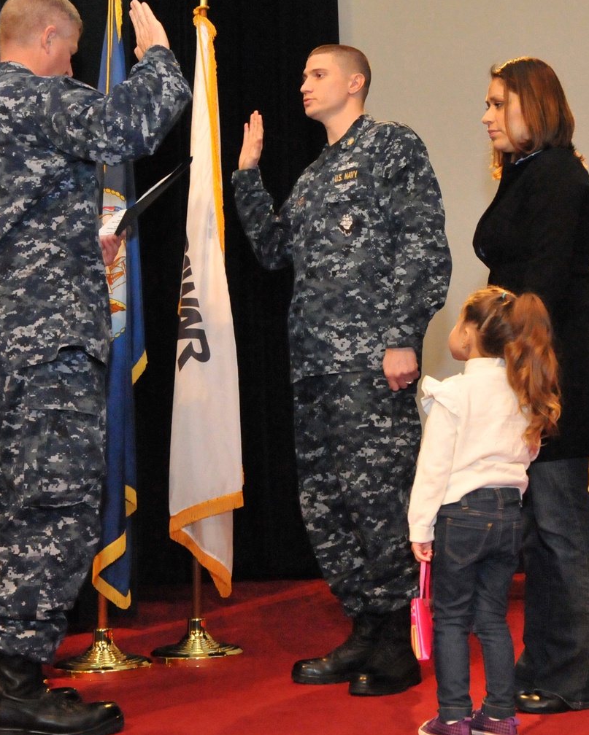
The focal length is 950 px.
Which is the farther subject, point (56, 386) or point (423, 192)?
point (423, 192)

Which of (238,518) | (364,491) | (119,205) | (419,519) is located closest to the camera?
(419,519)

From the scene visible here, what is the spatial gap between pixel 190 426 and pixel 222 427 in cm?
11

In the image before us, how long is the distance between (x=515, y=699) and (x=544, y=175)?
51.3 inches

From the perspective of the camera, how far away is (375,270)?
8.99 feet

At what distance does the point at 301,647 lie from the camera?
3253 millimetres

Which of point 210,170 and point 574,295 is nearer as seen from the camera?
point 574,295

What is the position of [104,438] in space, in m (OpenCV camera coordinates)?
(-0.46, 0.17, 2.29)

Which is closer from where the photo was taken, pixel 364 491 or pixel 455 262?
pixel 364 491

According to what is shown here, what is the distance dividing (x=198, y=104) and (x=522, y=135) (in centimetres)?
141

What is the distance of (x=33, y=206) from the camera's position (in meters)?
2.28

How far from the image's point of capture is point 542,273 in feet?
7.55

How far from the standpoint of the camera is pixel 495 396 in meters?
2.15

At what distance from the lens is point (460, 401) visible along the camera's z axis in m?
2.13

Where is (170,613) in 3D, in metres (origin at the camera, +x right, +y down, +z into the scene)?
(-0.52, 1.04, 4.01)

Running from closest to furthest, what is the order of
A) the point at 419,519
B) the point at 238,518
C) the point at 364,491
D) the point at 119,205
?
the point at 419,519
the point at 364,491
the point at 119,205
the point at 238,518

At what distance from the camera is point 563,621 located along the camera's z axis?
234 centimetres

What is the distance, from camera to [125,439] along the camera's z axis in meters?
3.23

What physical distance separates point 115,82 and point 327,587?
2518mm

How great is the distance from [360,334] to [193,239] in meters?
0.93

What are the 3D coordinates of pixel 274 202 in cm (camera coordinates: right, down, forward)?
(-10, -84, 482)

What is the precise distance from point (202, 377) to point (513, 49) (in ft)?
9.14

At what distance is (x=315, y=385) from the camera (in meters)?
2.80
